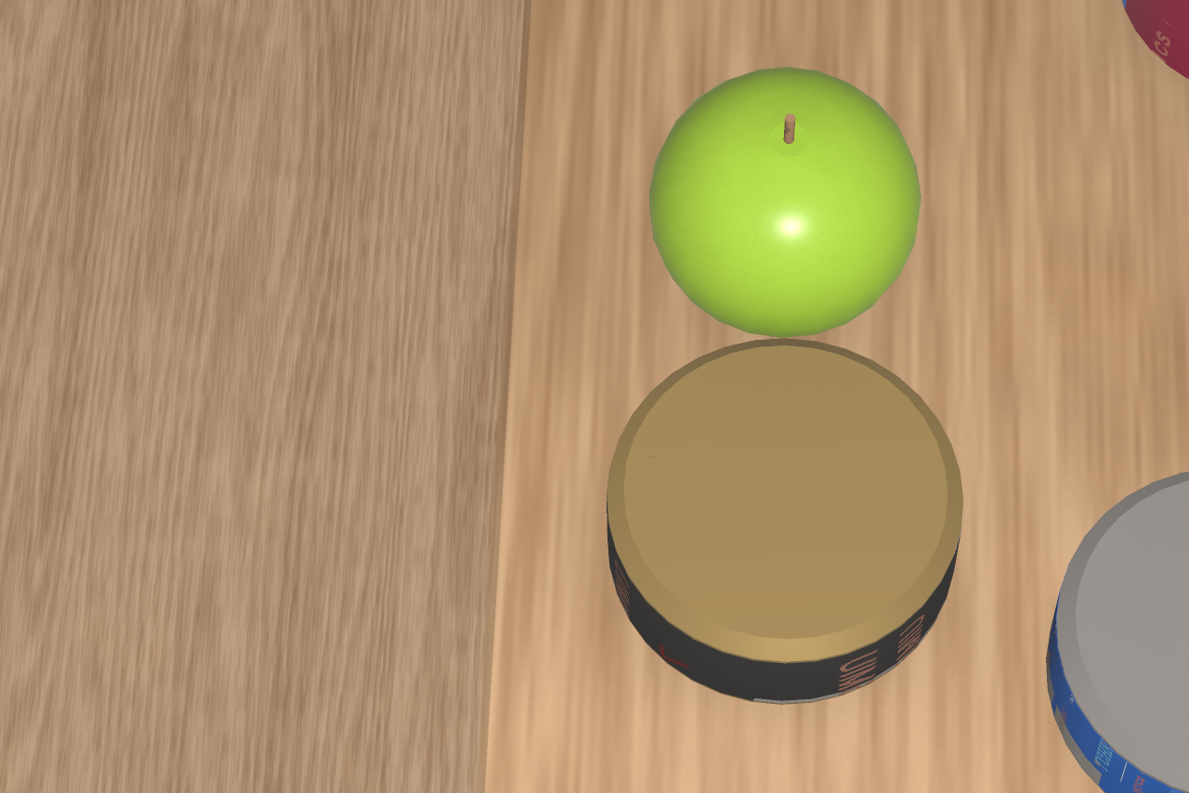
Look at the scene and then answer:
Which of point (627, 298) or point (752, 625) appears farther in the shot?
point (627, 298)

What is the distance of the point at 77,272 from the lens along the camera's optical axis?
6.099 feet

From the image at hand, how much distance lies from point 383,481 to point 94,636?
15.3cm

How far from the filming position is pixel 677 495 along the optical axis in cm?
91.0

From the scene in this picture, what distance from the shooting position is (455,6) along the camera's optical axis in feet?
6.31

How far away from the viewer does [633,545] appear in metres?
0.91

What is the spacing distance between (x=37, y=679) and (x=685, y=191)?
0.90 m

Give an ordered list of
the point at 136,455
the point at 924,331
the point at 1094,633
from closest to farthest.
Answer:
the point at 1094,633 → the point at 924,331 → the point at 136,455

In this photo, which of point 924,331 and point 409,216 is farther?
point 409,216

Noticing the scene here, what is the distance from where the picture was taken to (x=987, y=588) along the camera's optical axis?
93.7 cm

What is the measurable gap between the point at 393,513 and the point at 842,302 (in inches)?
34.82

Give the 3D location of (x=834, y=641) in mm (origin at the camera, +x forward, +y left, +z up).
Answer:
(895, -56, -57)

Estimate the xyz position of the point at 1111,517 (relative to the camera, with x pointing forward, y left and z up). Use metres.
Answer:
(0.908, -0.122, -0.029)

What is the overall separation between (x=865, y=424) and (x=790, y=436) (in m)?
0.02

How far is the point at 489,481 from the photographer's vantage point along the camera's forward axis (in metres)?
1.81

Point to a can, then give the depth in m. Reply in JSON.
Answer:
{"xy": [783, 520], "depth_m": 0.907}

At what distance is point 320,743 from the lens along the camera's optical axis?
1749mm

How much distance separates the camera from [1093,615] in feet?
2.94
